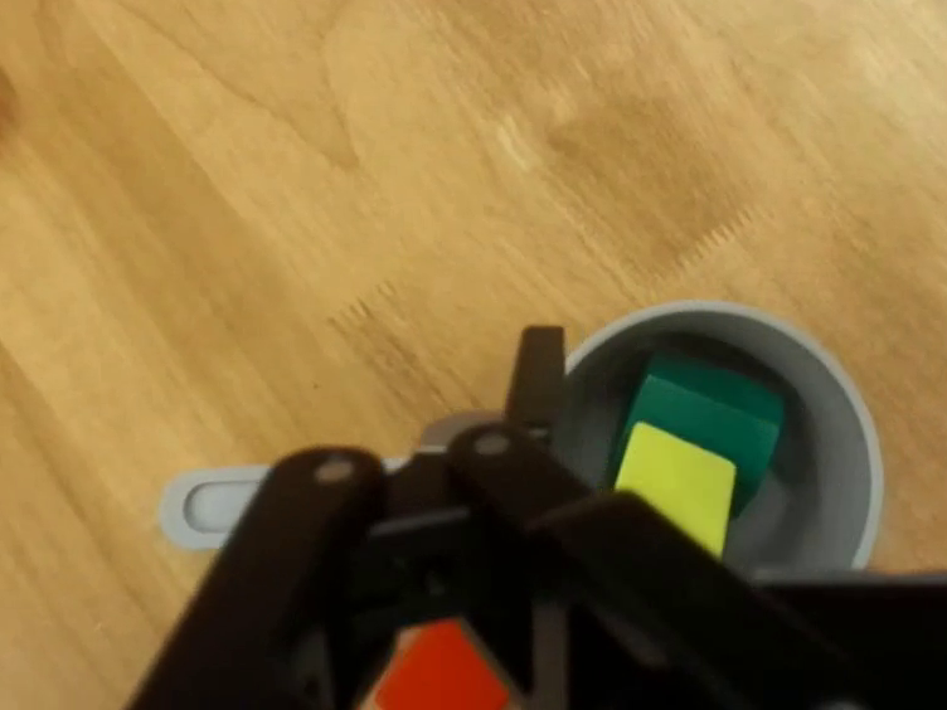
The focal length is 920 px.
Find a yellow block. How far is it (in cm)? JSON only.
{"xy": [680, 478], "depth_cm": 22.4}
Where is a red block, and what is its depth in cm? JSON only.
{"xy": [441, 671], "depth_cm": 23.5}
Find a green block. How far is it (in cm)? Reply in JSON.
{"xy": [707, 416], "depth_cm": 23.5}
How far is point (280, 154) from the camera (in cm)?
28.2
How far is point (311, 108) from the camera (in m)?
0.284
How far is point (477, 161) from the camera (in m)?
0.284
